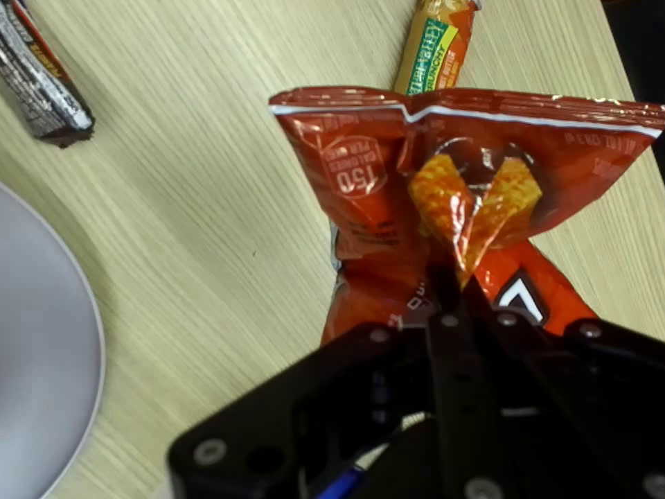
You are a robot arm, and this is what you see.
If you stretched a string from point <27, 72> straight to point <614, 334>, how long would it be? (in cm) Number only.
28.5
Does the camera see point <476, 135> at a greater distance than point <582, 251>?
No
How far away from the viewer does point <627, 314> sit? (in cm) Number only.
50.4
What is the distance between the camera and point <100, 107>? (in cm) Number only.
30.5
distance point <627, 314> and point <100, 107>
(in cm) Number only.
50.4
